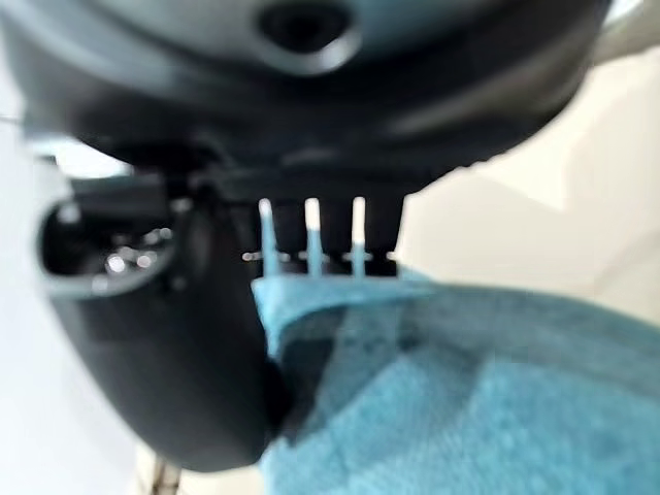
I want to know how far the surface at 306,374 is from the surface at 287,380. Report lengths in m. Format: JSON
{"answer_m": 0.008}
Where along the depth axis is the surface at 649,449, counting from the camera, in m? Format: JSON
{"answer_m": 0.075}
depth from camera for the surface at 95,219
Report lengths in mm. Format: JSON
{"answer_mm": 64}
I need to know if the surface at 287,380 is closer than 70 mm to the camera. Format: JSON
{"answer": false}
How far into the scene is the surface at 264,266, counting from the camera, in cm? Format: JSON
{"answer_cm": 14.3}
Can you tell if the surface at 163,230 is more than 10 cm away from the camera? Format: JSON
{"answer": false}
